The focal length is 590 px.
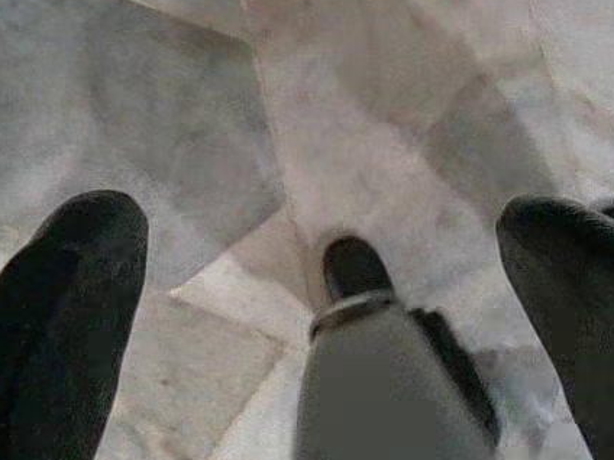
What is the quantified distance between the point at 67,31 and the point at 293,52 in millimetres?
271

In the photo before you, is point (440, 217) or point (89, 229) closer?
point (89, 229)

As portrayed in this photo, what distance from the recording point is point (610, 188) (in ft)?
2.091

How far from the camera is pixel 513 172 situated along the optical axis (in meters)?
0.642

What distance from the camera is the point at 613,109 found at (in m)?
0.634

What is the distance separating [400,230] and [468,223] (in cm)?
7.4

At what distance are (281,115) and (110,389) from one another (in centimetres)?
58.7

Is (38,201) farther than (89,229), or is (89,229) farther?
(38,201)

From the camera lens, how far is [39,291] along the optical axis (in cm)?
6.8

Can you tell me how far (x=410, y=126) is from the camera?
648 millimetres

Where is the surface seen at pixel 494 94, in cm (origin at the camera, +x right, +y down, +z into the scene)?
(20.6, -14.9, 64.0)

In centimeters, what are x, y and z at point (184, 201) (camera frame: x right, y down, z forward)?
(-13.9, -3.2, 67.3)

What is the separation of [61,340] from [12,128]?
0.715 meters

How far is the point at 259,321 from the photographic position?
672 mm

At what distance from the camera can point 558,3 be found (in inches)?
24.86

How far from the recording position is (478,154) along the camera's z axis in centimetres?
64.4

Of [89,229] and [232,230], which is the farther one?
[232,230]

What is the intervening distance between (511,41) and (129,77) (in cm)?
43.3

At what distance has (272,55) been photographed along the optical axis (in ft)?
2.154

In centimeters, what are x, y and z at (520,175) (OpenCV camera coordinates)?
(23.3, -5.9, 64.2)

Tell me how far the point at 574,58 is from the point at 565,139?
0.089 m
